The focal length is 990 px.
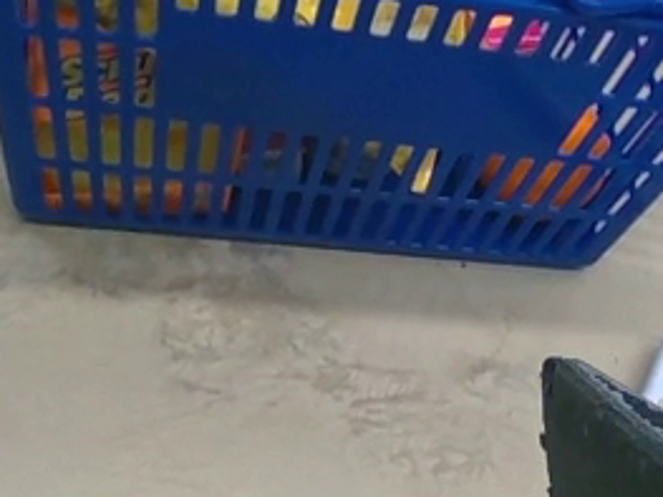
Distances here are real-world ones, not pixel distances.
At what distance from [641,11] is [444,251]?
0.631ft

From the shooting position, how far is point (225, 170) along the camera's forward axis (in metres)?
0.477

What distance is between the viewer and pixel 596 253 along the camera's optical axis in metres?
0.556

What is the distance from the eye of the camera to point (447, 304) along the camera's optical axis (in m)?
0.536

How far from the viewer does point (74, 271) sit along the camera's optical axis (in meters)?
0.496

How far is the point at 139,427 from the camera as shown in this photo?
45.1 centimetres

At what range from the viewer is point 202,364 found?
0.479 meters

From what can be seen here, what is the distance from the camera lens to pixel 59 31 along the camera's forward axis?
39.8 cm

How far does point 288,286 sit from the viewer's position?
52.0cm

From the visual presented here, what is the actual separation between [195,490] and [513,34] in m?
0.241

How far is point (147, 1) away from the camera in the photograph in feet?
1.295

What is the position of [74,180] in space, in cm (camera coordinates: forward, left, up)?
(48.2, 12.7, 3.4)

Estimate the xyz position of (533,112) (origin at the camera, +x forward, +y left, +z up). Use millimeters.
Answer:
(453, -92, 63)

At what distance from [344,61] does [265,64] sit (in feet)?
0.110

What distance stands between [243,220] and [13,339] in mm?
129

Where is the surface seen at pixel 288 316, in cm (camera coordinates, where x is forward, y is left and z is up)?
(50.8, 2.3, -3.5)
